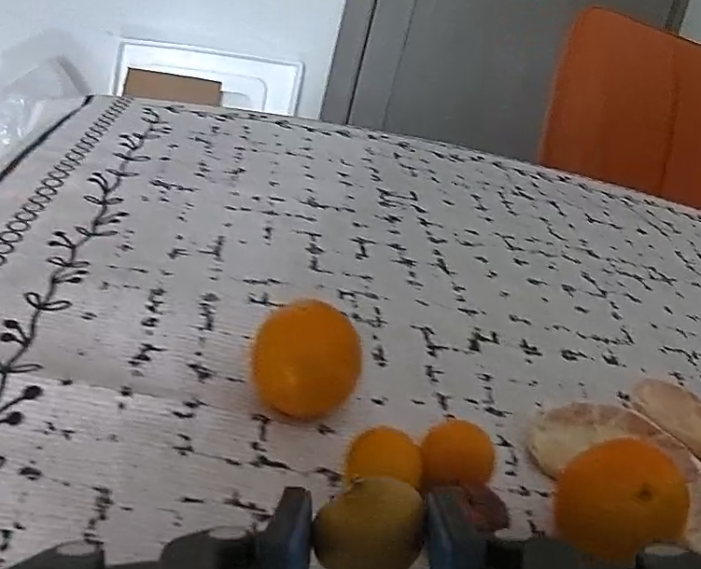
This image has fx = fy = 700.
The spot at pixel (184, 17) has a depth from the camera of 1599mm.
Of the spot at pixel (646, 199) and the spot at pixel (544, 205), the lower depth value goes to the spot at pixel (544, 205).
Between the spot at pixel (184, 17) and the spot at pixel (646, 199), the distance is 1357mm.
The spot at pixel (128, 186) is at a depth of 361mm.
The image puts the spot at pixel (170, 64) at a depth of 1632mm.
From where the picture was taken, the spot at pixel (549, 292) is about 346mm away.
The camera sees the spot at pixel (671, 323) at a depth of 356mm.
